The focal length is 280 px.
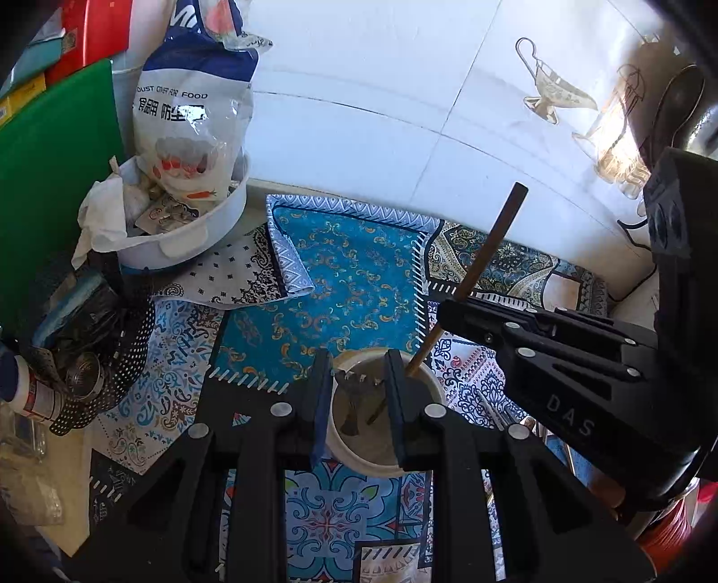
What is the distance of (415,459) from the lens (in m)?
0.067

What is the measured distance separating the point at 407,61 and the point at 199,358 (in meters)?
0.366

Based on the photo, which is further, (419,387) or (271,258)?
(271,258)

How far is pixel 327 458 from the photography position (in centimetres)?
21.8

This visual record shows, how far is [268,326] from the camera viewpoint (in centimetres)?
27.7

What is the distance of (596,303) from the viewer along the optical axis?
394mm

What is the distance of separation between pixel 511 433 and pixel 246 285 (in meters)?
0.283

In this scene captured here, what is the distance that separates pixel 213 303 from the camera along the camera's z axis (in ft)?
0.829

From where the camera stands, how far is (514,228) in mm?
359

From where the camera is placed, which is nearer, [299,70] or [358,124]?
[299,70]

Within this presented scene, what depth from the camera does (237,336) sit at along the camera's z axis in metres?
0.262

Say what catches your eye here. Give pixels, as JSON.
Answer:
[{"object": "cream cup", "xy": [359, 453]}]

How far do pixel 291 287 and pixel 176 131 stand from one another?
190 millimetres

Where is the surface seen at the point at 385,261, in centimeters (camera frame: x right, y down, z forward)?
(3.4, -3.7, 36.9)

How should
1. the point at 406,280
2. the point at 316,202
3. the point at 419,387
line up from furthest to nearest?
the point at 406,280
the point at 316,202
the point at 419,387

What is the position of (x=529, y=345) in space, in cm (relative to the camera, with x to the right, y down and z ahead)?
(6.8, 2.3, 9.4)

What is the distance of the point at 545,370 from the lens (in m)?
0.073

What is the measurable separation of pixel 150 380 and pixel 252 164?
0.946 feet
